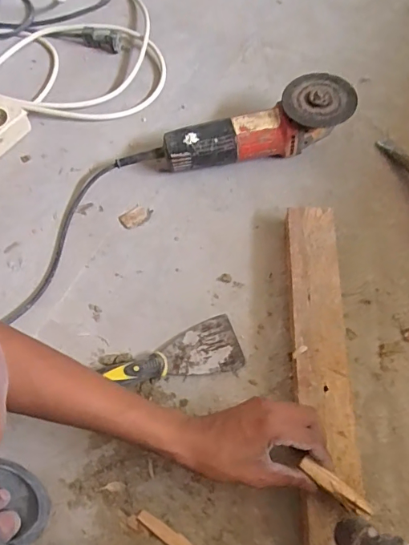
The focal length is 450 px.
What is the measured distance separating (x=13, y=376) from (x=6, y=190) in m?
0.405

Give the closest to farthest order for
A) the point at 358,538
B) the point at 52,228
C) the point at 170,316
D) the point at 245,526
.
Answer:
the point at 358,538 < the point at 245,526 < the point at 170,316 < the point at 52,228

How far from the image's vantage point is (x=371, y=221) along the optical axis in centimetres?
62.9

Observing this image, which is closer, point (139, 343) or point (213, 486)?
point (213, 486)

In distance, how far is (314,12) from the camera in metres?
0.836

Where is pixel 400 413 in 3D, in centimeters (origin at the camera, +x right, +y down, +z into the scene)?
(22.4, 16.2, 51.3)

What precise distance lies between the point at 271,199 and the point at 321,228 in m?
0.102

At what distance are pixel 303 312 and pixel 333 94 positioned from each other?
0.307 meters

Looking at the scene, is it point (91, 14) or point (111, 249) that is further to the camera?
point (91, 14)

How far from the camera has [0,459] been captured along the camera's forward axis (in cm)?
49.3

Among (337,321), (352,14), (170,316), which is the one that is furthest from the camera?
(352,14)

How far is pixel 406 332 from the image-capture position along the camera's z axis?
1.818 feet

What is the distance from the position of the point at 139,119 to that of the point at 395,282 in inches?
18.29

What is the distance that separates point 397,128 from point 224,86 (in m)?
0.286

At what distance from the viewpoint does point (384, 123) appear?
2.329 feet

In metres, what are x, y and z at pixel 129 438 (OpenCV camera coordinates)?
(-0.066, 0.147, 0.397)

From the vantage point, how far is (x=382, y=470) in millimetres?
487

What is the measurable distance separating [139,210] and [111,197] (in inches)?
1.92

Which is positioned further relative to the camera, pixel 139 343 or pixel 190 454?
pixel 139 343

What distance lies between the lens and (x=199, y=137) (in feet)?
2.076

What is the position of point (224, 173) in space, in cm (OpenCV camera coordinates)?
(3.1, -14.8, 67.7)

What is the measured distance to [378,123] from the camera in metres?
0.708

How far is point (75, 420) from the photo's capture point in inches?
15.39
